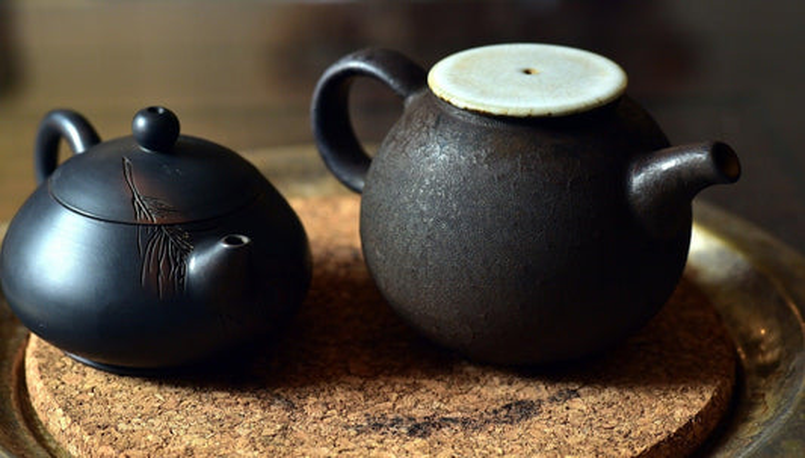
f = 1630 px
### How far should the jaws open to grab the large dark teapot at (517, 198), in centimeters? A rough figure will do.
12 centimetres.

### length the white ceramic lid at (527, 80) please
Answer in centimeters. A rough figure will do.
6 centimetres.

### How wide does the hand have to open to take the teapot handle at (337, 108), in centimeters? A rough figure will do.
3 centimetres.

### Estimate depth: the teapot lid at (156, 176). Answer in centimeters. A rough figure will do.
51 centimetres.

### From this vantage point, how far off is the teapot handle at (337, 108), in centimeters? A rough figure will do.
58 centimetres.

